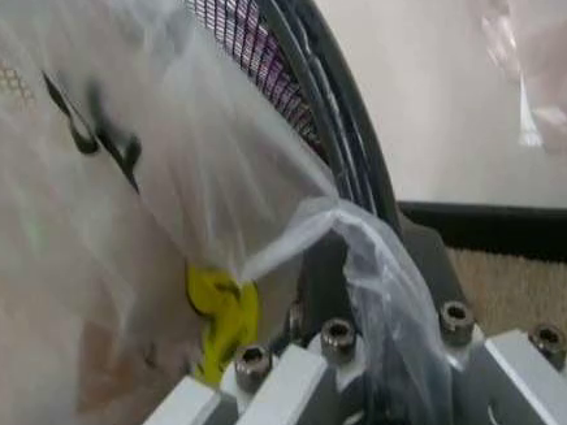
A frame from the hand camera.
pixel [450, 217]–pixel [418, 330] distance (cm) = 44.1
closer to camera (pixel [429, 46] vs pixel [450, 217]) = pixel [429, 46]
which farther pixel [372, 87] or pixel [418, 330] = pixel [372, 87]
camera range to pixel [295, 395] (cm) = 7.3
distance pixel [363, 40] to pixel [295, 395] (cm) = 43.9
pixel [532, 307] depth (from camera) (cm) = 40.7
